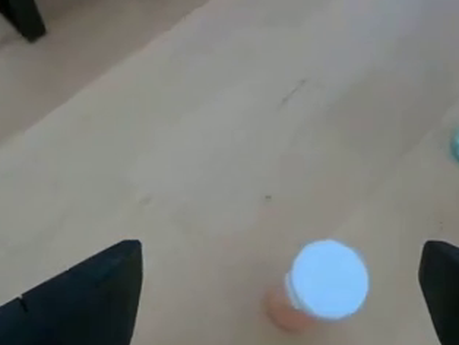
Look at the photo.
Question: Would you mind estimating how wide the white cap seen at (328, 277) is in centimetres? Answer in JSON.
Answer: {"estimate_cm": 2.5}

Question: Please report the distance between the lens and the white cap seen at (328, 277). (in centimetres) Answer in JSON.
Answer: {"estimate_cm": 15.8}

